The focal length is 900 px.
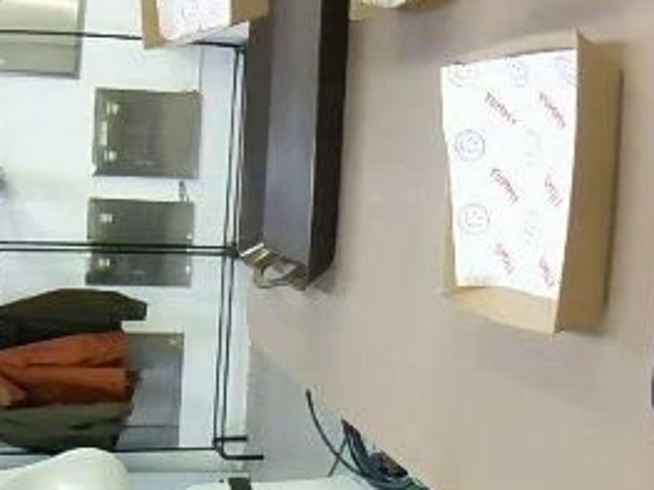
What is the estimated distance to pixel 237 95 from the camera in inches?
172.12

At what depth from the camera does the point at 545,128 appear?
0.464 meters

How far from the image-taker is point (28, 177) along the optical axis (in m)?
4.090

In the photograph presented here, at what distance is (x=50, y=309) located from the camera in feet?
12.923

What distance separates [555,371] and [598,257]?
72 millimetres

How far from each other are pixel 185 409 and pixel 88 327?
0.674 metres

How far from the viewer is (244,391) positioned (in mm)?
4404

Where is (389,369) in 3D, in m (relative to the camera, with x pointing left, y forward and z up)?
(-0.048, 0.689, -0.095)

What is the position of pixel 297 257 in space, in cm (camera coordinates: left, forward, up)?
(2.8, 85.1, -1.1)

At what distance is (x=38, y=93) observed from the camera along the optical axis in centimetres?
409.6

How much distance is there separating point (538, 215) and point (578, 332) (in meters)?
0.064

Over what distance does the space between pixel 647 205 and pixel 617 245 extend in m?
0.029

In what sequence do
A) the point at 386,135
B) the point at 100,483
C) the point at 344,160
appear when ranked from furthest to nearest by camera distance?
the point at 100,483 > the point at 344,160 > the point at 386,135

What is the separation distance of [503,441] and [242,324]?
3910mm

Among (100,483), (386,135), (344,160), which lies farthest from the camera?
(100,483)

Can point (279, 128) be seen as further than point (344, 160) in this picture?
Yes

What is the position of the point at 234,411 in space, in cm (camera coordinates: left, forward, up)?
(45.2, 439.5, -82.2)

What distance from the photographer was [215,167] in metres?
4.351

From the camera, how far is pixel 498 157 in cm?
50.4

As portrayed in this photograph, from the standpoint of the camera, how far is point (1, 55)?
4035 mm

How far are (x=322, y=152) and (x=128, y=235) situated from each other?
3.562 metres
